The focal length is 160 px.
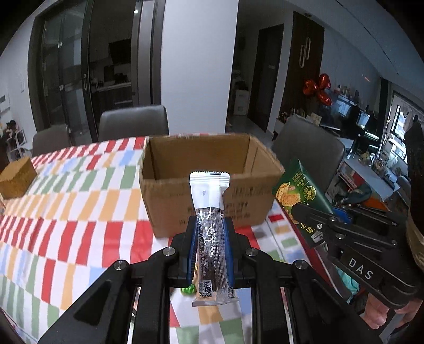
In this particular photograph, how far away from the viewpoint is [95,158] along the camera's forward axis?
20.08 inches

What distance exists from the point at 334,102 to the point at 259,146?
122.34 inches

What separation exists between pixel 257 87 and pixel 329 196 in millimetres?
2595

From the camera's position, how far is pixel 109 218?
0.324m

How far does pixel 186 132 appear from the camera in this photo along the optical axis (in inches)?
58.13

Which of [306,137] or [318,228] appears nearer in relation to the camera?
[318,228]

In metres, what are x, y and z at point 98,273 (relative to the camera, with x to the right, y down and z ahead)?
(-0.214, 0.178, 0.220)

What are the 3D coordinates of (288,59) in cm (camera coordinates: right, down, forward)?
(116.9, -180.3, 171.4)

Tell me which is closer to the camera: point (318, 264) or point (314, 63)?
point (318, 264)

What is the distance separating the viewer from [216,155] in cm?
37.2

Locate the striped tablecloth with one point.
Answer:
(66,212)

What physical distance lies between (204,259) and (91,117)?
5.793 feet

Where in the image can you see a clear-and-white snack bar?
[211, 225]

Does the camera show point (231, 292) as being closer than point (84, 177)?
Yes

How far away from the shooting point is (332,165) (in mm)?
555

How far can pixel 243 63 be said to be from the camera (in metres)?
3.087

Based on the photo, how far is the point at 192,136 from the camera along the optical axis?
332mm

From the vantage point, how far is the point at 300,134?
2.279 ft

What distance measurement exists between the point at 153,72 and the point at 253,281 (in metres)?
1.440

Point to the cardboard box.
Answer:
(206, 167)
